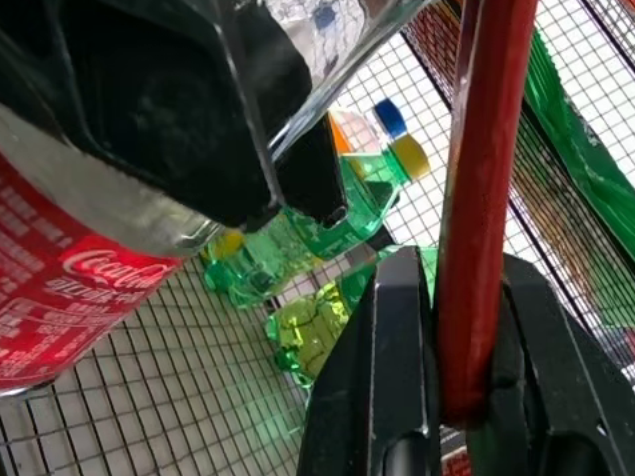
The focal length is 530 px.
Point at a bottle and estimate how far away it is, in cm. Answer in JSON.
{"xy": [294, 244], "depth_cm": 32.6}
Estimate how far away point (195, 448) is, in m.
0.235
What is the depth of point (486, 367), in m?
0.066
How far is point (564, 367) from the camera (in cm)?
6.5
